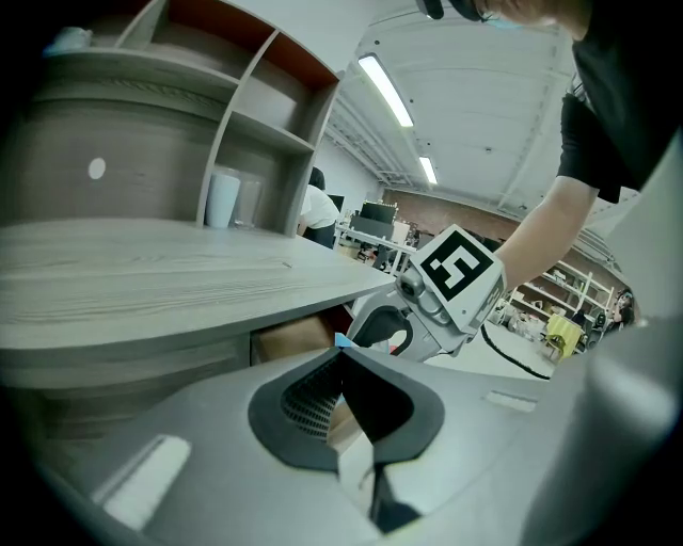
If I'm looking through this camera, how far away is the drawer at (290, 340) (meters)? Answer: 0.253 m
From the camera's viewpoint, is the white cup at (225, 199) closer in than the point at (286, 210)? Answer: yes
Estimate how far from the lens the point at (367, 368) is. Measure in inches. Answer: 2.9 in
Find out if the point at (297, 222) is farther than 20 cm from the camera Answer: yes
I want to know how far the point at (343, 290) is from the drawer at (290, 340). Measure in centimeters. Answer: 14.0 cm
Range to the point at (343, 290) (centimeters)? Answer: 19.9 cm
